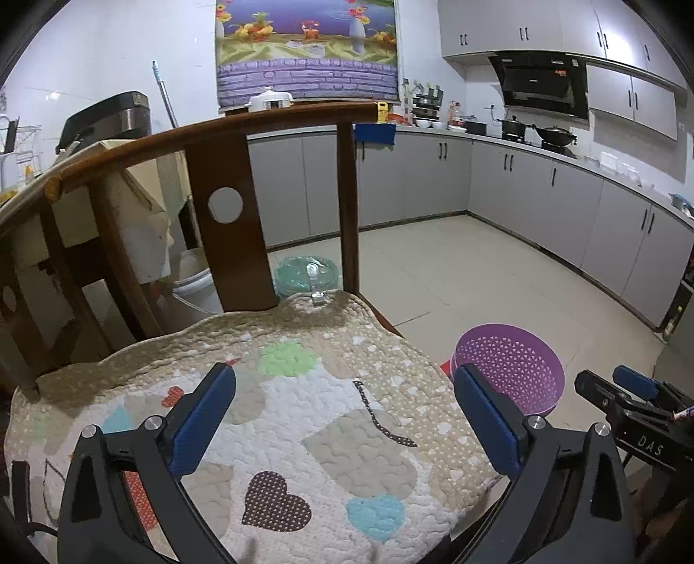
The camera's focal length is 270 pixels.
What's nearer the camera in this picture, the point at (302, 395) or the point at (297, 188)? Looks like the point at (302, 395).
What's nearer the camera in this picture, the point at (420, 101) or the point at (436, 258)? Looks like the point at (436, 258).
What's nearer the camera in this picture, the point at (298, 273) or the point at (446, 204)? Looks like the point at (298, 273).
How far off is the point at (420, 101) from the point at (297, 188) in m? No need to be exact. Looks like 1.5 m.
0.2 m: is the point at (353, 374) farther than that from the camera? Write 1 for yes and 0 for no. 1
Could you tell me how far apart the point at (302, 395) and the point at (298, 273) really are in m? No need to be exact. About 0.8 m apart.
